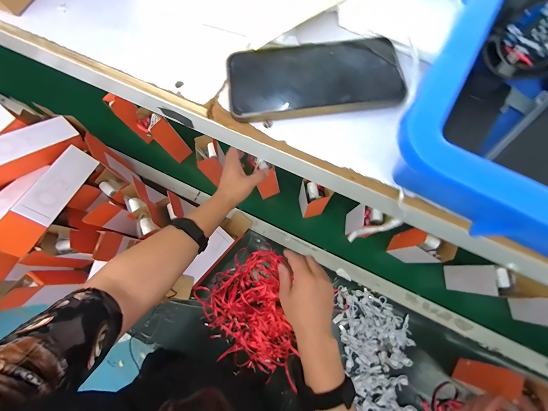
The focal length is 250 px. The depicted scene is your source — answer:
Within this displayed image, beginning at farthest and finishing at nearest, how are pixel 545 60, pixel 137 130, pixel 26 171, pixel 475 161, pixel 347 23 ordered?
pixel 137 130, pixel 26 171, pixel 347 23, pixel 545 60, pixel 475 161

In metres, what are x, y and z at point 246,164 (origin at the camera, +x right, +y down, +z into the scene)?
(-0.071, -0.105, 0.648)

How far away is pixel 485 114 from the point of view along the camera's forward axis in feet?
0.615

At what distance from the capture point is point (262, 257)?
0.737 meters

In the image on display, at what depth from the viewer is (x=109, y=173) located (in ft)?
2.066

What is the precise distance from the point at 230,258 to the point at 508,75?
693mm

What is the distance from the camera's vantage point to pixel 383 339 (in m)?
0.662

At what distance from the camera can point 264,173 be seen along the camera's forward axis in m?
0.534

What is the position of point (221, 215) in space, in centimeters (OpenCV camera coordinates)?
(-10.6, 2.0, 51.6)

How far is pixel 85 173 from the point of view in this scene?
1.834ft

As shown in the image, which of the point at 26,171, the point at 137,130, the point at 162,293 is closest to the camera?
the point at 162,293

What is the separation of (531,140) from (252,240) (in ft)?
2.116

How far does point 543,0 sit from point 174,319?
2.791 ft

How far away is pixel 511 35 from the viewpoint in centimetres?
16.0

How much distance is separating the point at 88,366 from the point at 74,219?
0.425 metres

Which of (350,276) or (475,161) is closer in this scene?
(475,161)

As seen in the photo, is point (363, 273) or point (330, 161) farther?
point (363, 273)

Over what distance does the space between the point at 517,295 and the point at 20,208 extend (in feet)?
3.311

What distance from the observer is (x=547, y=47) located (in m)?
0.155

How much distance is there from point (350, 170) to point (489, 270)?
56.5cm

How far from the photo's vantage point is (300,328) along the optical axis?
1.293 ft

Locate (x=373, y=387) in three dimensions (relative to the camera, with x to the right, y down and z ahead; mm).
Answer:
(246, 451, 630)
